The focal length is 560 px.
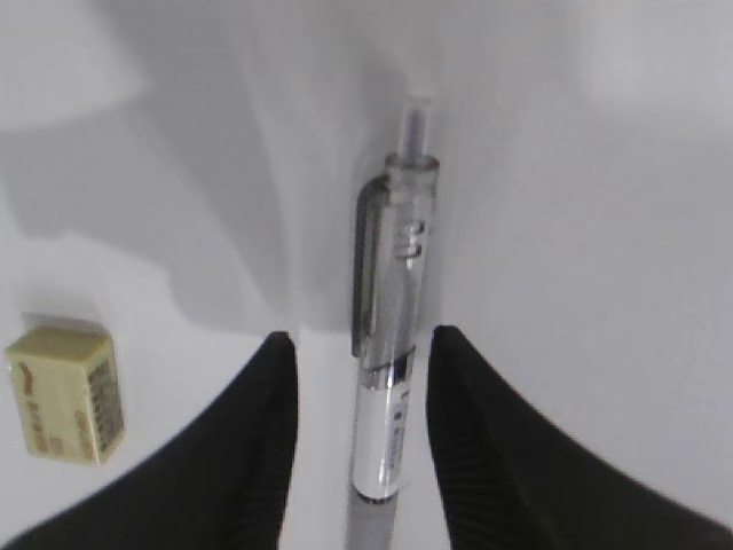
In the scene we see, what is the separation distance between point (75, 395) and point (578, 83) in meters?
0.131

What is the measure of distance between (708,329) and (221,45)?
4.47 inches

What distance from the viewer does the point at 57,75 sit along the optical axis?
116 mm

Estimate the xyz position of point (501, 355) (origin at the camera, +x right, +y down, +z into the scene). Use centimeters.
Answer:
(3.0, 2.3, 12.7)

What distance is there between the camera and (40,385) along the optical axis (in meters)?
0.136

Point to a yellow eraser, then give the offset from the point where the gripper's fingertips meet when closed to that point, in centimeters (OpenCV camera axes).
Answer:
(63,393), offset (-7.2, 0.8, 1.5)

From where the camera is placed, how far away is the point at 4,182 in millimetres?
128

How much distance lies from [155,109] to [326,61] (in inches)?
1.47

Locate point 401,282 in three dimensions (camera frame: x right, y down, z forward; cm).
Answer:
(0.7, 0.6, 11.8)

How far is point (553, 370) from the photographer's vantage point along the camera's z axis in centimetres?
12.7

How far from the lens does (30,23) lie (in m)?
0.112

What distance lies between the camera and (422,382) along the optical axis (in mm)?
133

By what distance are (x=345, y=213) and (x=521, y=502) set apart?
70mm

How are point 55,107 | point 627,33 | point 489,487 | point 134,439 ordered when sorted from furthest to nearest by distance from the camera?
1. point 134,439
2. point 55,107
3. point 627,33
4. point 489,487

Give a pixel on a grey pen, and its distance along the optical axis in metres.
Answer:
(386, 378), 0.126 metres

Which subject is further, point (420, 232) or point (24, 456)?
point (24, 456)

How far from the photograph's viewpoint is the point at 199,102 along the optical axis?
0.114 metres

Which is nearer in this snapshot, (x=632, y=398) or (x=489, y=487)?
(x=489, y=487)

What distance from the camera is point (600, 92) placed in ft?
0.335
